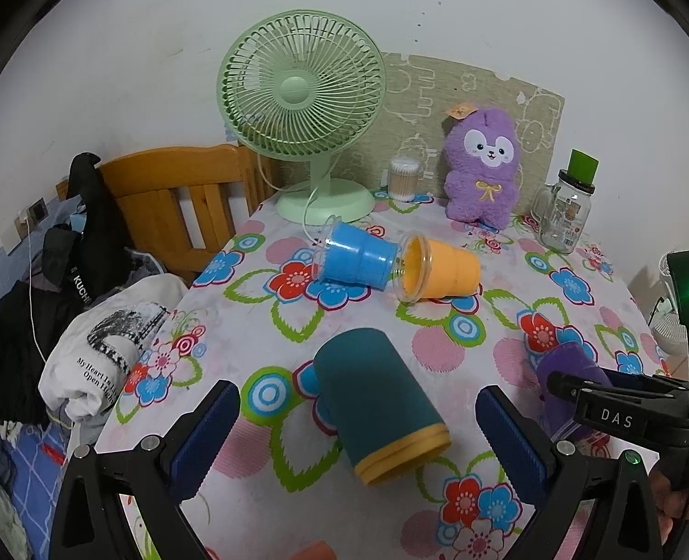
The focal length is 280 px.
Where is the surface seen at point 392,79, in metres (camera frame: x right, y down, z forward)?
(0.082, -0.367, 0.417)

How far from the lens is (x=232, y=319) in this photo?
0.943ft

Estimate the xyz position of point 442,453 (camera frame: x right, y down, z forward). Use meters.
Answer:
(0.074, 0.131, 0.178)

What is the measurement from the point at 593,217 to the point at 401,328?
0.595 m

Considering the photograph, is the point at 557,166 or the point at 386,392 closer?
the point at 386,392

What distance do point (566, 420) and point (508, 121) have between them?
1.592 ft

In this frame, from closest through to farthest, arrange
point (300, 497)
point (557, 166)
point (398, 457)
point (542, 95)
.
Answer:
1. point (398, 457)
2. point (300, 497)
3. point (542, 95)
4. point (557, 166)

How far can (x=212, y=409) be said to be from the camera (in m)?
0.085

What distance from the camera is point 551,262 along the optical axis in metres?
0.378

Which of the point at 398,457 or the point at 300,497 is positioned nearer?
the point at 398,457

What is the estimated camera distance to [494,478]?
155 millimetres

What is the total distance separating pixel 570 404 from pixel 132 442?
35.8cm

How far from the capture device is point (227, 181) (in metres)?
0.560

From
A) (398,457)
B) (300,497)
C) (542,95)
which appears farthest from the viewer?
(542,95)

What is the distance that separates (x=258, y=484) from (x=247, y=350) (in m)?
0.129

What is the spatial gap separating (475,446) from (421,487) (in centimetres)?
5.6

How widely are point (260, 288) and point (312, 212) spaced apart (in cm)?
17.0

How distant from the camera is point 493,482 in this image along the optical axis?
15.2cm

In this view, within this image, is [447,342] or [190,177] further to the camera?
[190,177]

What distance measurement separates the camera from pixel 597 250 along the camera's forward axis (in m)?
0.428

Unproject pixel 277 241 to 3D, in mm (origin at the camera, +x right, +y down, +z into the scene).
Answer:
(-98, -57, 405)

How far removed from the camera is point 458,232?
43.2 centimetres

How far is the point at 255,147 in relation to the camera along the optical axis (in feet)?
1.145
